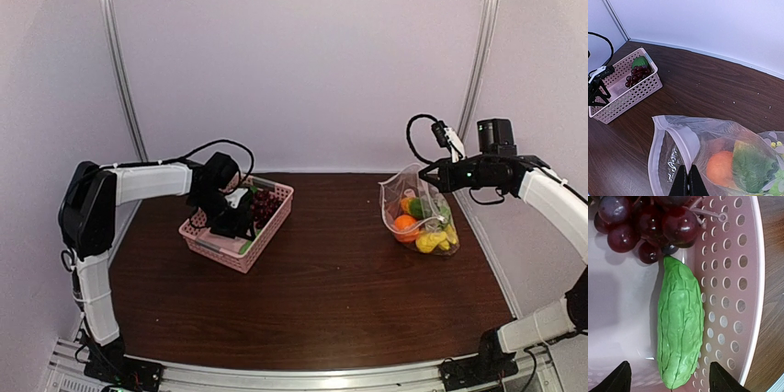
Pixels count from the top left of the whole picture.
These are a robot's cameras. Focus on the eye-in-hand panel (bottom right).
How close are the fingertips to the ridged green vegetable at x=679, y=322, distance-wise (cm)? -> 3.7 centimetres.
